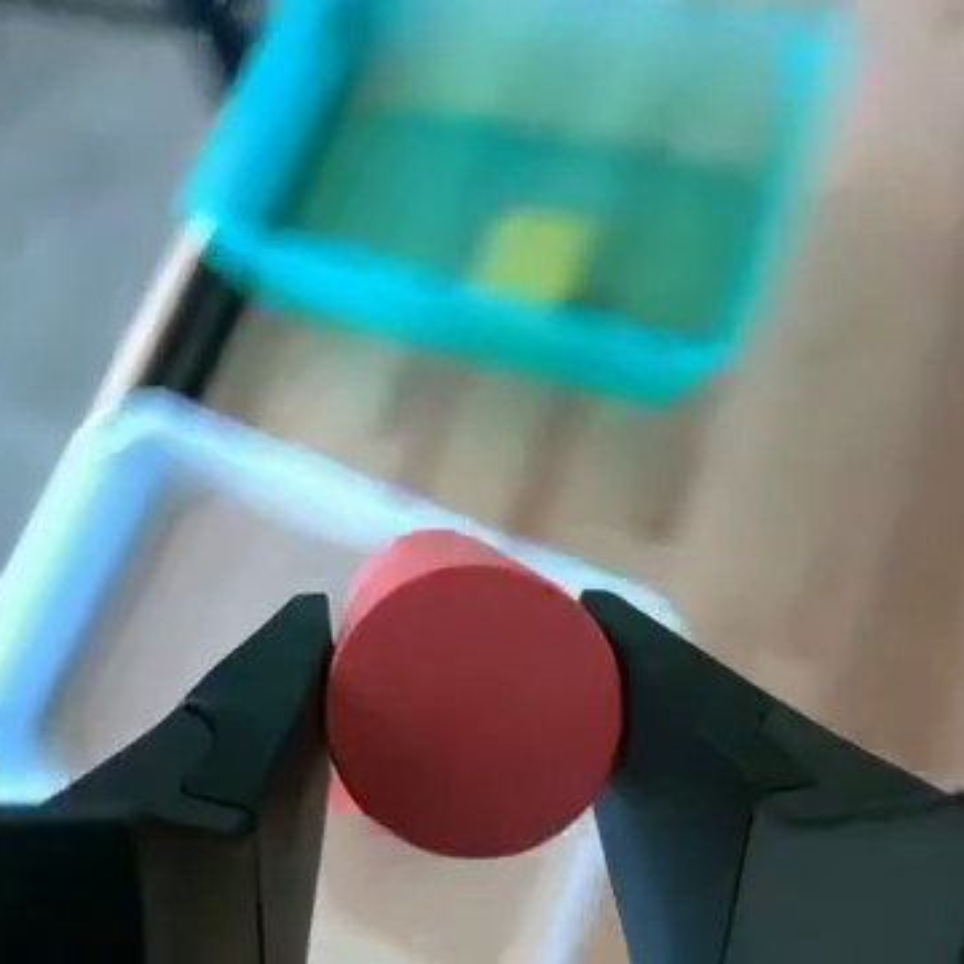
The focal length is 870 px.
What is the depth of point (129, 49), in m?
1.556
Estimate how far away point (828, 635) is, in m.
0.269
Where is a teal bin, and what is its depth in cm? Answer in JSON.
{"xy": [496, 186], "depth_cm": 33.9}
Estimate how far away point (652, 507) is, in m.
0.292
